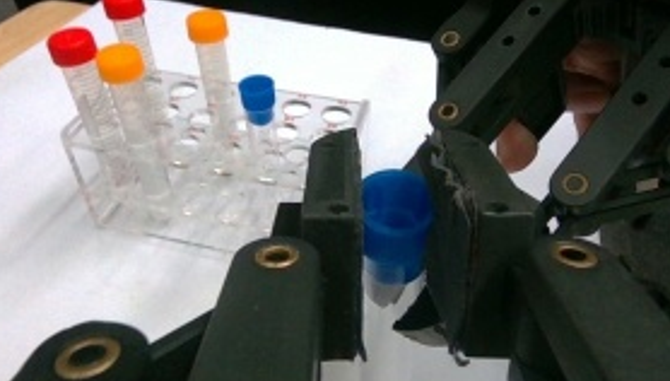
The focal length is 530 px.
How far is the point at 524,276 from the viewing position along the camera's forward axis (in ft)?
0.227

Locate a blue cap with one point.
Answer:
(394, 213)

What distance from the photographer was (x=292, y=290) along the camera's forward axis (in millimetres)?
63

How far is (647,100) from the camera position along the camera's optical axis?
0.354ft

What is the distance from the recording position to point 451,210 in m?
0.081

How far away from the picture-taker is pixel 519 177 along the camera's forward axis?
366 millimetres

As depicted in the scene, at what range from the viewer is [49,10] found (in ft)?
1.885

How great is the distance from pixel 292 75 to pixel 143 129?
19.7 cm

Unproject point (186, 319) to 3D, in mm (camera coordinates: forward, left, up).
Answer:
(283, 78, -68)

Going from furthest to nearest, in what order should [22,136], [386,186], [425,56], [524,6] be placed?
[425,56], [22,136], [524,6], [386,186]

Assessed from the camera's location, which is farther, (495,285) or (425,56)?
(425,56)

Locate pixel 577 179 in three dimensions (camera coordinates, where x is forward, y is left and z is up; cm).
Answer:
(10.7, -5.0, 0.2)

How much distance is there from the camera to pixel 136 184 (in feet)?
1.001

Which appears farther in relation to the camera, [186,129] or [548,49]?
[186,129]

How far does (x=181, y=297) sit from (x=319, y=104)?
13.4 centimetres

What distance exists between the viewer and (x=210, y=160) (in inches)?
10.92

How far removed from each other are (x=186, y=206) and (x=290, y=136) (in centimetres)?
7.4

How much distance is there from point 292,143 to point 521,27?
0.560 feet

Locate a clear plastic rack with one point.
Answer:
[196, 194]
